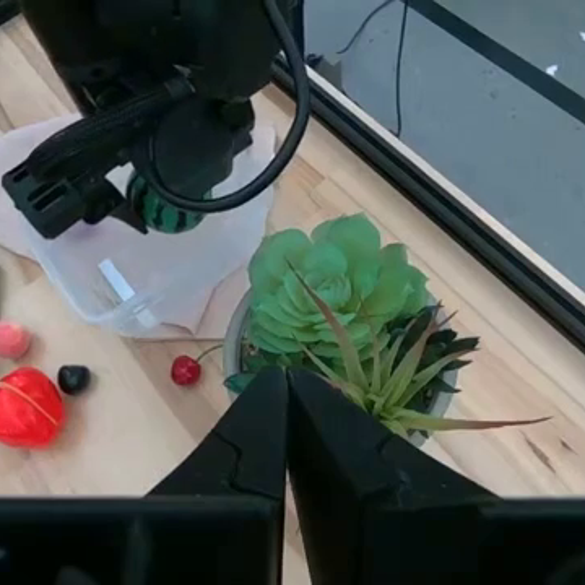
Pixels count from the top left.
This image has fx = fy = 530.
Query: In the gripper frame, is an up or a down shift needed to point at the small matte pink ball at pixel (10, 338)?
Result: down
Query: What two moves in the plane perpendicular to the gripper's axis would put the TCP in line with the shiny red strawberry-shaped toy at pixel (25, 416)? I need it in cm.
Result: left 16.8, down 15.9
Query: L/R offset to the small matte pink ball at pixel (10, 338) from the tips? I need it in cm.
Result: left 20.0
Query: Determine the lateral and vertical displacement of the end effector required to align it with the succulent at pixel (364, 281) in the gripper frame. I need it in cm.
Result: right 5.4, down 3.4
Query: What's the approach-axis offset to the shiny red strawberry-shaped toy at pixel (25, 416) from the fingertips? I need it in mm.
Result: 233
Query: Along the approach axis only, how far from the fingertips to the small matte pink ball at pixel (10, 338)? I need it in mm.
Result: 298
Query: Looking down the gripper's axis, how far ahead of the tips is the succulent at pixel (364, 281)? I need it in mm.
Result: 168
